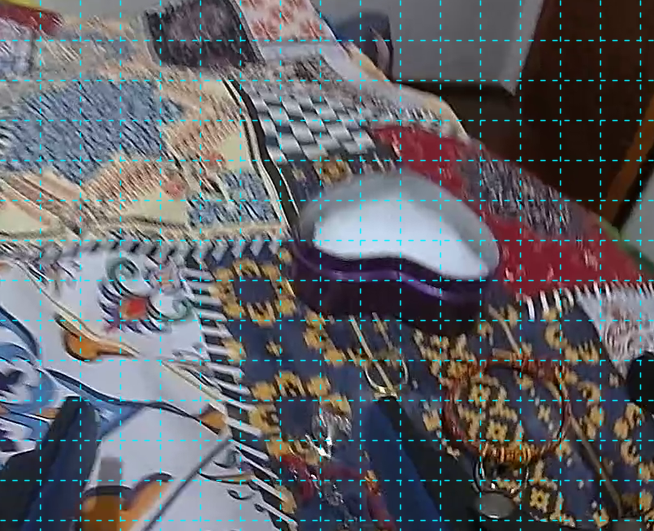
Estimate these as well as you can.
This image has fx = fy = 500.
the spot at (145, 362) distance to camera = 18.4cm
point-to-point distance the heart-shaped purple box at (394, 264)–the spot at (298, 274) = 4.5cm
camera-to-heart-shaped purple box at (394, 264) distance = 21.9cm
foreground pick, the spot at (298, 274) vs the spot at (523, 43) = the spot at (298, 274)
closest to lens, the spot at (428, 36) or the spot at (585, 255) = the spot at (585, 255)
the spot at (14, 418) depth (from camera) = 13.0cm
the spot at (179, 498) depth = 12.8cm
